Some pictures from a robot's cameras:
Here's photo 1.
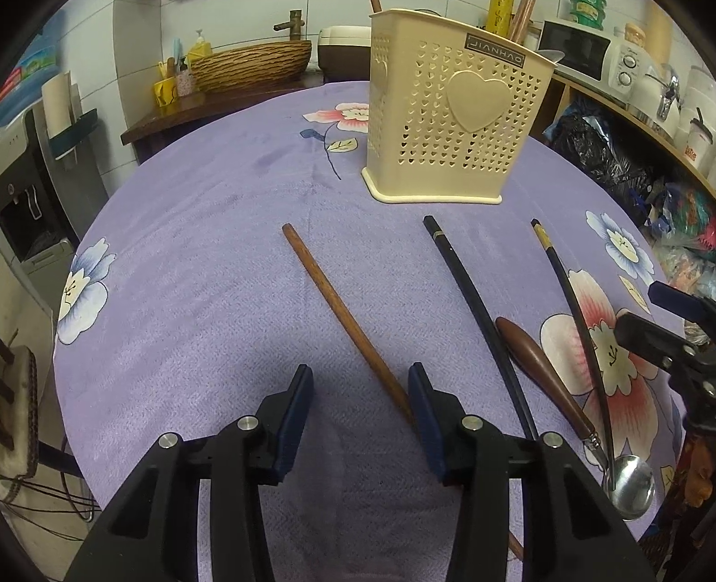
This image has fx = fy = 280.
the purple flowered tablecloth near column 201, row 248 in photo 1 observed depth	6.8 inches
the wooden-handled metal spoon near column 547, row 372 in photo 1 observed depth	4.8 inches
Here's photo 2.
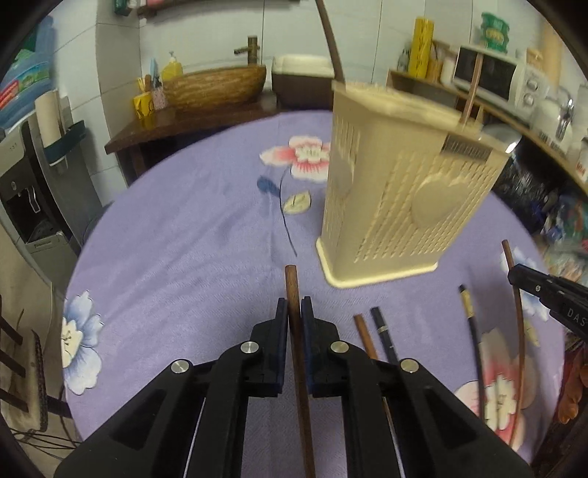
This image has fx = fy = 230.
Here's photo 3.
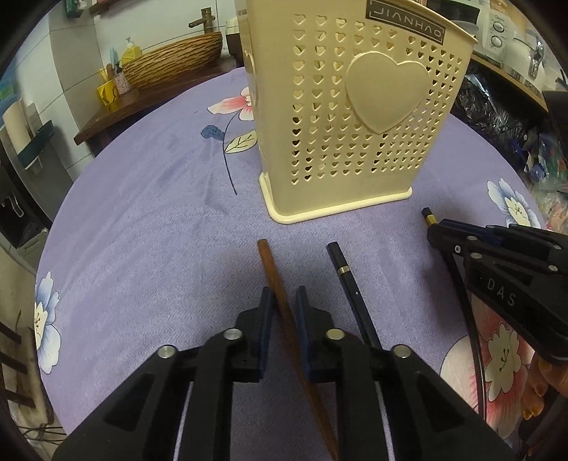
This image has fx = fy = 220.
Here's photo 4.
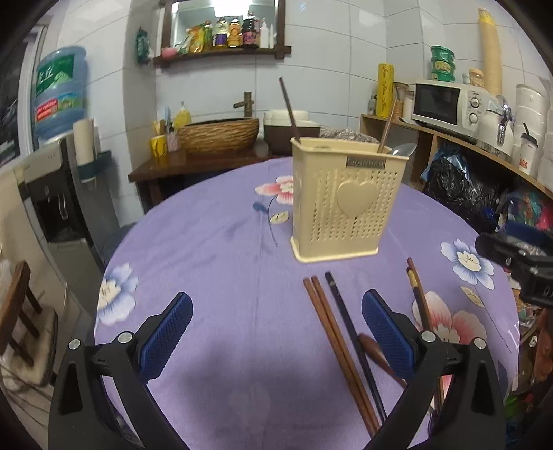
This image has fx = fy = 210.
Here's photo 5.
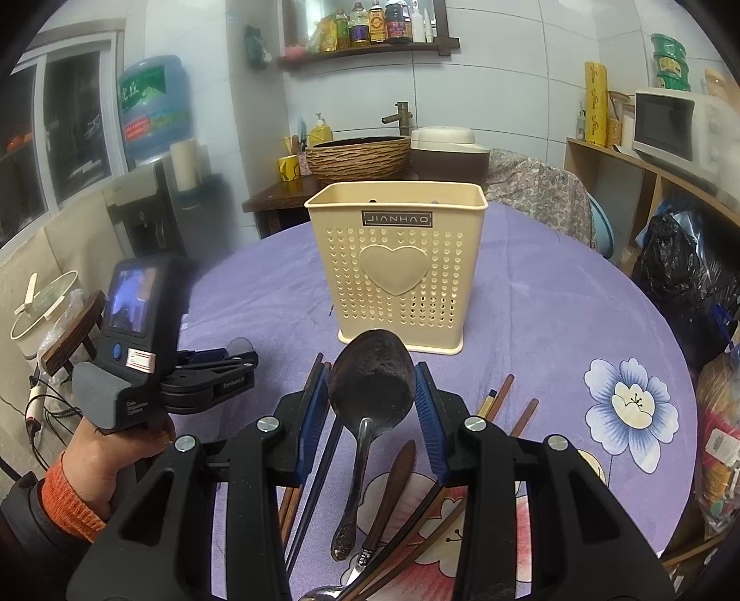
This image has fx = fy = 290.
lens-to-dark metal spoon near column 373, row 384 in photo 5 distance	4.2 inches
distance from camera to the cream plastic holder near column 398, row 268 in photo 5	9.0 inches
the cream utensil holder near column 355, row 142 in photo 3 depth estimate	4.4 inches
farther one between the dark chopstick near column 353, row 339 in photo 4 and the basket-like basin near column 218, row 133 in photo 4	The basket-like basin
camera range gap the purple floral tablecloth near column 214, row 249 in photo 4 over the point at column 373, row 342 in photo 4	5.2 inches
